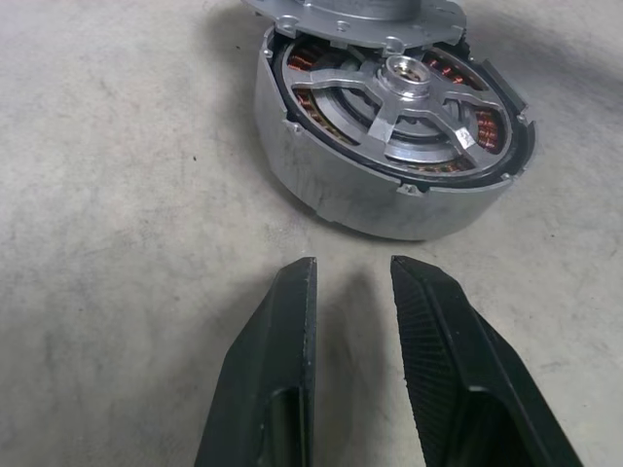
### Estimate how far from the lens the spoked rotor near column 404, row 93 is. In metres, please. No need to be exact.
approx. 0.11 metres

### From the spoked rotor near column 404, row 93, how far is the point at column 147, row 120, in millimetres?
approx. 82 millimetres

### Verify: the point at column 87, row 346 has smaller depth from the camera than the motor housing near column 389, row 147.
yep

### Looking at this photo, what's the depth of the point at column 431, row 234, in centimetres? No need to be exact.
approx. 11 centimetres

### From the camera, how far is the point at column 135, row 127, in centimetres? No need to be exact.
approx. 12 centimetres

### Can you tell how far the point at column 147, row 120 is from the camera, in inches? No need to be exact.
approx. 5 inches

